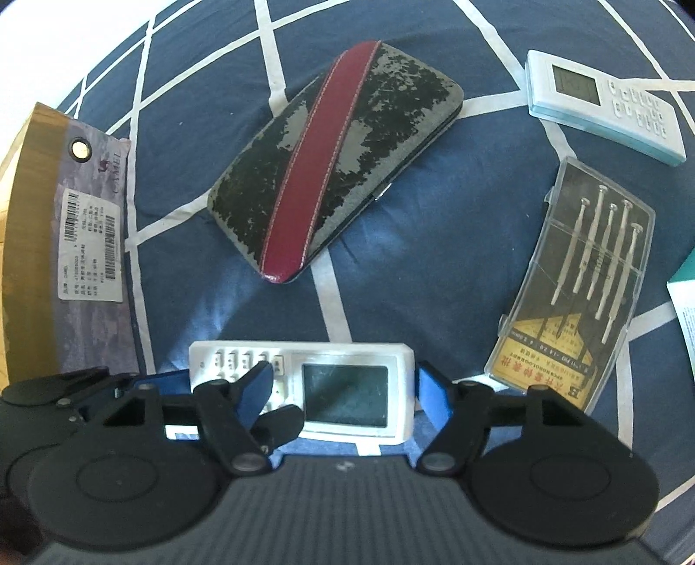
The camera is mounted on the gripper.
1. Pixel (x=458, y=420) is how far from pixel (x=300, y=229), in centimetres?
around 11.8 centimetres
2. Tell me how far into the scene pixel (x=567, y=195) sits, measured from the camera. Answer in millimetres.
around 132 millimetres
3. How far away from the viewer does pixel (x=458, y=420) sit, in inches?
around 2.8 inches
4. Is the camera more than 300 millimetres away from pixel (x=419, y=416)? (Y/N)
N
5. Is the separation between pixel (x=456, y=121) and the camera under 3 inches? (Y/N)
N
